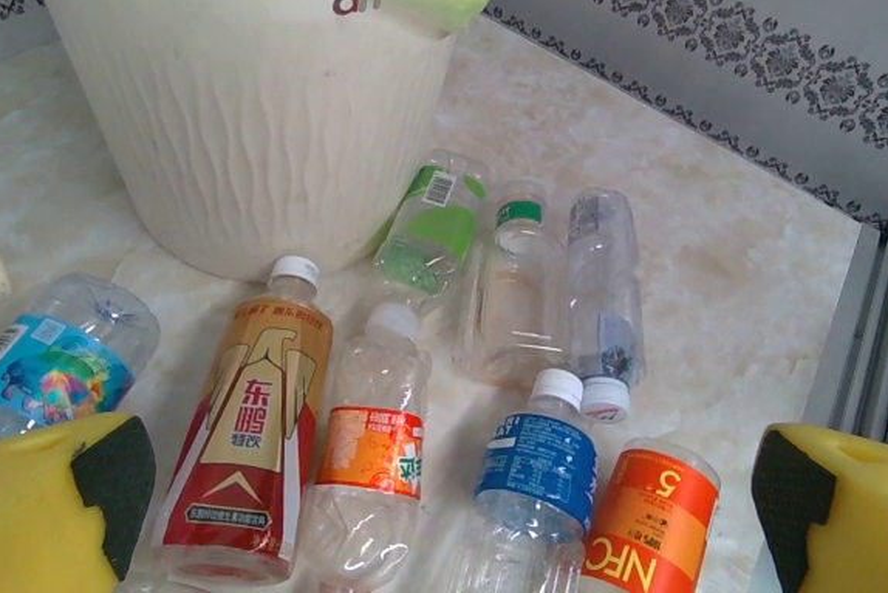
[request] For the gold-and-red bottle at column 226, row 527 to have a smaller x coordinate than the orange NFC bottle at column 648, row 538, which way must the x-axis increase across the image: right or left?
[reply] right
[request] Which direction, left or right as seen in the image, should the orange NFC bottle at column 648, row 538 be nudged to get it closer to the gold-and-red bottle at column 226, row 527?
[reply] left
